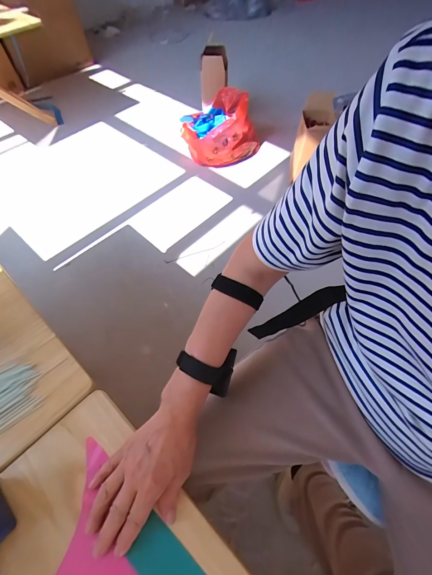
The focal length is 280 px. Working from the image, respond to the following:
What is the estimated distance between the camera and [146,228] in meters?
1.40

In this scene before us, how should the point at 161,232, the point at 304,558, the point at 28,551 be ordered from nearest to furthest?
the point at 28,551
the point at 304,558
the point at 161,232

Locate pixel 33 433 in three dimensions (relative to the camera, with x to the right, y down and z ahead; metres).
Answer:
(-0.255, 0.204, 0.389)

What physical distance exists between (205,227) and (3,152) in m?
1.34

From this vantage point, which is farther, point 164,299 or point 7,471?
point 164,299

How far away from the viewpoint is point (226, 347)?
0.36m

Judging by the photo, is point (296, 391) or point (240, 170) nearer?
point (296, 391)

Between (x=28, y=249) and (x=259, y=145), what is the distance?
4.150 feet

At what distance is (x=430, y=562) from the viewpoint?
0.33 meters

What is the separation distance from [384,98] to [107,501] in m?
0.46

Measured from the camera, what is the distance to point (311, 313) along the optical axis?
0.45m

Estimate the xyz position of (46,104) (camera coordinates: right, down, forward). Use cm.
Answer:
(-109.3, -118.4, 180.0)

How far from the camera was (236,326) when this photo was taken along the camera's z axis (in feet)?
1.19

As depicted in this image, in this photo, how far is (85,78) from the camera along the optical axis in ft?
6.86

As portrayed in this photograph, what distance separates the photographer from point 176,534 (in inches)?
13.18

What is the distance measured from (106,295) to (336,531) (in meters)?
0.97

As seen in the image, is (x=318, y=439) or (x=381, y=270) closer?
(x=381, y=270)

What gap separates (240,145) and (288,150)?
1.112 feet

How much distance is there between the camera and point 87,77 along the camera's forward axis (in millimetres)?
2115

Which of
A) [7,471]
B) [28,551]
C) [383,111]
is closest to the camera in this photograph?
[383,111]

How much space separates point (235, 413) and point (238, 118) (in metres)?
1.37

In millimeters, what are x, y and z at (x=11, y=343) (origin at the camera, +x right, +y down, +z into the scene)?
(-336, 92, 458)

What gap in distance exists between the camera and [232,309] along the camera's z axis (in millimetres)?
354
